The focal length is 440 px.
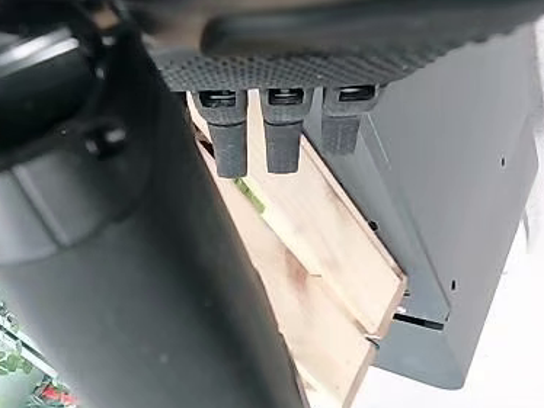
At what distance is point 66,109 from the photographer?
0.173 feet

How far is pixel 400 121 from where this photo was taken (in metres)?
0.412

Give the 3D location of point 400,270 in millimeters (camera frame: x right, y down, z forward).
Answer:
(122, 65, 430)

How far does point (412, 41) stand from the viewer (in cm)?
6.7

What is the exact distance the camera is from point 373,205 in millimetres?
388

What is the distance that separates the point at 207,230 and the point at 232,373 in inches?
1.14

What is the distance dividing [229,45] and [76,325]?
0.155ft

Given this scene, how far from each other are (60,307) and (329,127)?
0.126 metres

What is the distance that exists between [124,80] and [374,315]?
1.262 ft

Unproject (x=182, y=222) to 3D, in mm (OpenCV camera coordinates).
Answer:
(-14, 3, 66)

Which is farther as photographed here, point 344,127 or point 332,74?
point 344,127

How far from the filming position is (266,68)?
0.078 m

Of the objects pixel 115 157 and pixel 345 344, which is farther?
pixel 345 344

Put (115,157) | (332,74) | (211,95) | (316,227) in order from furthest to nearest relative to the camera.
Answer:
(316,227) → (211,95) → (332,74) → (115,157)

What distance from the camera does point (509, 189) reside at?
0.646 meters

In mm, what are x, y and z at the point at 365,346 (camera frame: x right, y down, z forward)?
(82, 127, 394)

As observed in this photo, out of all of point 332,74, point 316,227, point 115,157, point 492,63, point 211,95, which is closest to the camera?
point 115,157

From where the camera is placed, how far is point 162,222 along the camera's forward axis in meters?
0.061

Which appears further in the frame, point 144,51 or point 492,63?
point 492,63

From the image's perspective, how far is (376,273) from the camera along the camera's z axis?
1.332ft

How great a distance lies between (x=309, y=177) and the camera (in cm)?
35.4

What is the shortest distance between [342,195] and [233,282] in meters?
0.299

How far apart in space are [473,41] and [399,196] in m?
0.355
